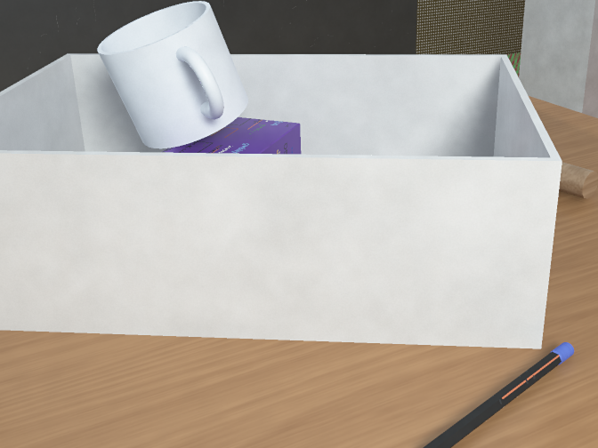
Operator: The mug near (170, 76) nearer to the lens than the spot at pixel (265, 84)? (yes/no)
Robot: Yes
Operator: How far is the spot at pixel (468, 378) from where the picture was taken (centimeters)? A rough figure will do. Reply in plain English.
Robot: 45cm.
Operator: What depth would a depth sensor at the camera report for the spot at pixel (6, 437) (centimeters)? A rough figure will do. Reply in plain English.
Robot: I'd say 42cm.
